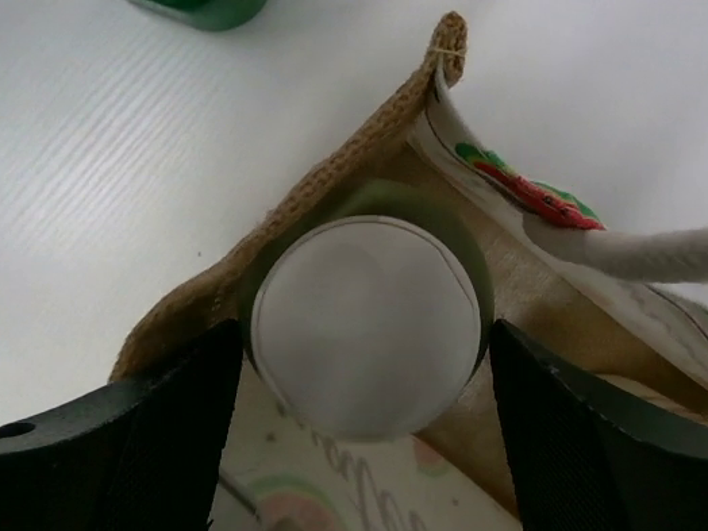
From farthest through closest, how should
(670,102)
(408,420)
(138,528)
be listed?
1. (670,102)
2. (408,420)
3. (138,528)

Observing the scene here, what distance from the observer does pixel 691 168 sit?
0.254 meters

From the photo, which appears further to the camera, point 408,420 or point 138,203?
point 138,203

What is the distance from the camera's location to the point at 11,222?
0.868ft

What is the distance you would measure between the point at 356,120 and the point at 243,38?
0.067 m

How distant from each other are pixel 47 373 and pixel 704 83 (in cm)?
35.8

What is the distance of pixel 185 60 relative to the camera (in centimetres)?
25.7

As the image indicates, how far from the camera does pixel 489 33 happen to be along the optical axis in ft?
0.829

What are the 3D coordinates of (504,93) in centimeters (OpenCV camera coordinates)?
(7.4, -8.4, 25.4)

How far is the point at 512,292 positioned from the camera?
25.8 centimetres

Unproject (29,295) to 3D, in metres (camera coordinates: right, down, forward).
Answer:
(-0.160, 0.015, 0.267)

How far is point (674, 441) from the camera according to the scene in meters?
0.070

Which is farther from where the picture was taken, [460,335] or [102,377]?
[102,377]

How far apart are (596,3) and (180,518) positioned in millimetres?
276

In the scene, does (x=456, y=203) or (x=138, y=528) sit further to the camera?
(x=456, y=203)

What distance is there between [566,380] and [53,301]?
9.95 inches

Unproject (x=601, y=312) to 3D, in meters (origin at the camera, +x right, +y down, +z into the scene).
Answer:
(0.124, 0.024, 0.258)

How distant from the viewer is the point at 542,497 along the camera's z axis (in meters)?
0.104

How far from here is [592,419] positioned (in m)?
0.081

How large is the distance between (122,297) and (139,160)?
6.8cm

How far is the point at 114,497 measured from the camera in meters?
0.078

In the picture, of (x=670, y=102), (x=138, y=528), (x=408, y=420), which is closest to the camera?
(x=138, y=528)
